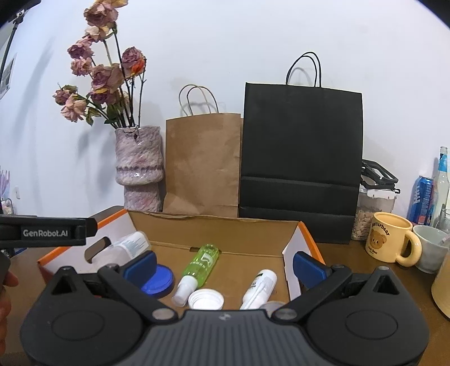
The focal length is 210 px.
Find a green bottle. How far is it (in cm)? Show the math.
Pixel: (197, 271)
Edge pixels: (185, 269), (204, 282)
Size in pixels = √((204 − 185)² + (282 − 269)²) = 23 px
True size ≈ 3.2 cm
Distance = focal length × true size / size in pixels = 210 × 3.2 / 23 = 29.2 cm
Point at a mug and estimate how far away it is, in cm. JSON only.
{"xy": [389, 234], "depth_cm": 30.4}
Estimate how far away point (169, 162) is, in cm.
53.7
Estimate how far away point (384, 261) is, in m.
0.32
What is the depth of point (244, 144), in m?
0.41
